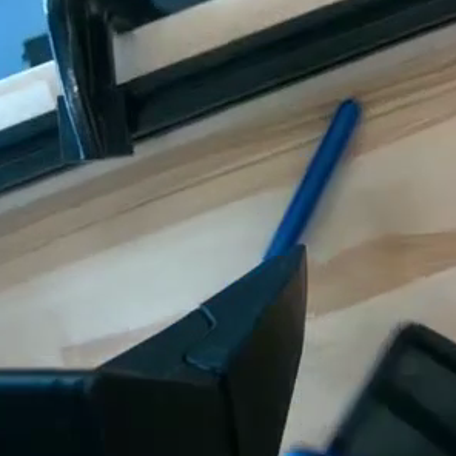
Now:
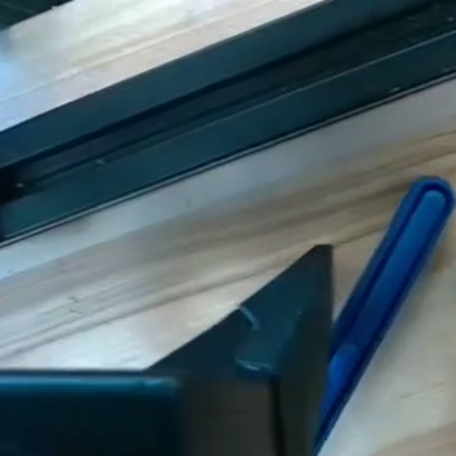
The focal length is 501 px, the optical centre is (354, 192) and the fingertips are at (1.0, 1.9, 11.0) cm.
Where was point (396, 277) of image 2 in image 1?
[327, 160]
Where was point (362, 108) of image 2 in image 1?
[320, 66]
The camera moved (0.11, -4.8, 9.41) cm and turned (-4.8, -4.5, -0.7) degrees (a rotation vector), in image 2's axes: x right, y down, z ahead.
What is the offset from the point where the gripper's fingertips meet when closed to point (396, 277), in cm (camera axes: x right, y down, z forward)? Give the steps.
Same point in image 1: (327, 160)
Lens distortion: small
With the camera's turn undone = (327, 160) rotated by (4.8, 4.5, 0.7) degrees = (367, 117)
Shift in y = 117 - 277 = -160 px
Pixels from centre = 117 - 192 = -75 px
Depth = (focal length * move down - pixels from centre * move ahead) / shift = (501 * (-4.8) - (-75) * 9.41) / (-160) = (-2404.8 - (-705.75)) / (-160) = -1699.05 / (-160) = 10.6 cm
Right of the camera = (x - centre x) * depth / focal length = (396 - 354) * 10.6 / 501 = 0.9 cm
Down from the camera = (y - centre y) * depth / focal length = (277 - 192) * 10.6 / 501 = 1.8 cm
From the fingertips = (right, down, depth) - fingertips = (0.9, 1.8, 10.6) - (1.0, 1.9, 11.0) = (-0.1, -0.1, -0.4) cm
If I closed now, would that point be between the fingertips? yes
